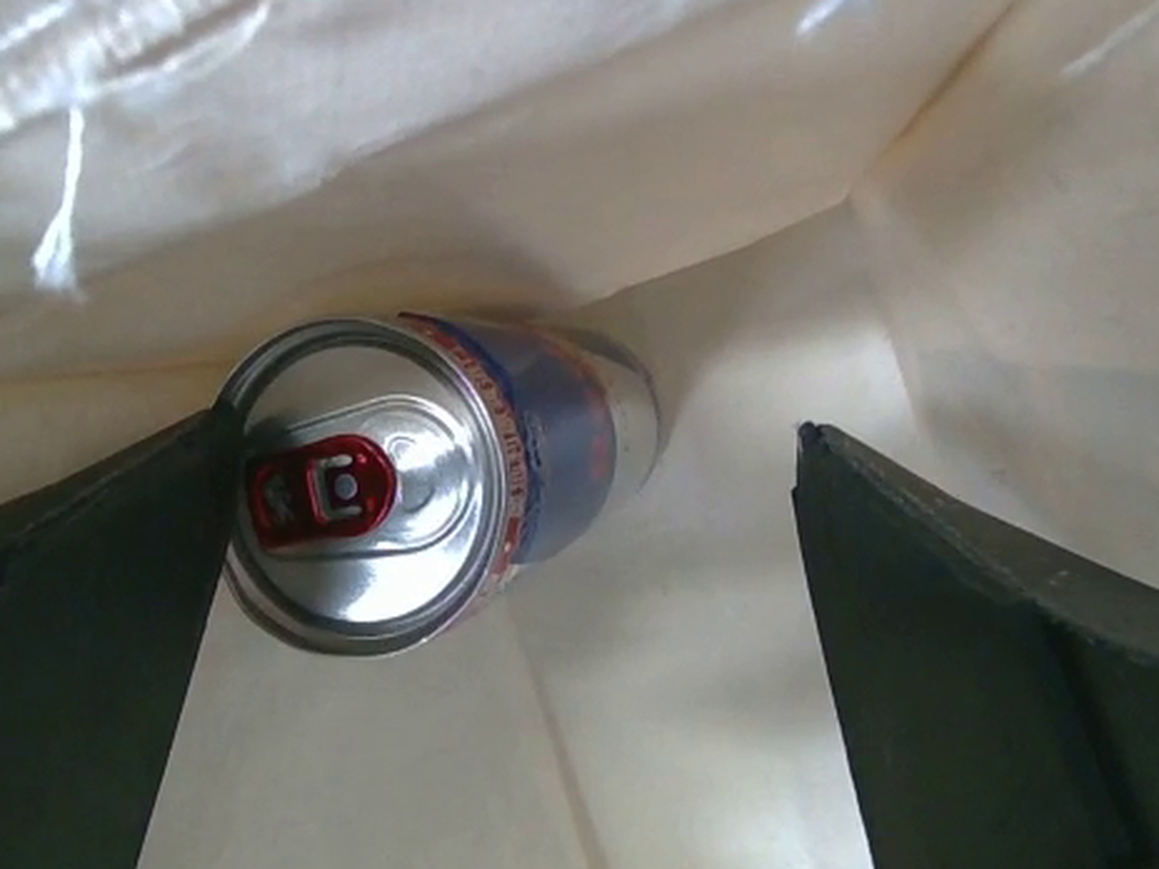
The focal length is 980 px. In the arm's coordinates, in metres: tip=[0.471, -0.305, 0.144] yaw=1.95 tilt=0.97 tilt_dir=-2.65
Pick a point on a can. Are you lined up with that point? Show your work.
Can: pixel (425, 455)
Going straight down, the gripper lands at: (514, 439)
Error right in the image: about -0.006 m
Error up in the image: about -0.001 m
Image right, in the arm's axes = (cos(yaw), sin(yaw)) = (cos(1.95), sin(1.95)) = (-0.370, 0.929)
Image up, in the arm's axes = (-sin(yaw), cos(yaw)) = (-0.929, -0.370)
Move = error right * image right + error up * image up = -0.006 * (-0.370, 0.929) + (-0.001) * (-0.929, -0.370) = (0.003, -0.005) m
Target = tip + move = (0.471, -0.305) + (0.003, -0.005) = (0.474, -0.310) m
Distance to move = sqrt(0.003^2 + (-0.005)^2) = 0.006 m
Lined up (within 0.02 m)? 0.006 < 0.02, so yes
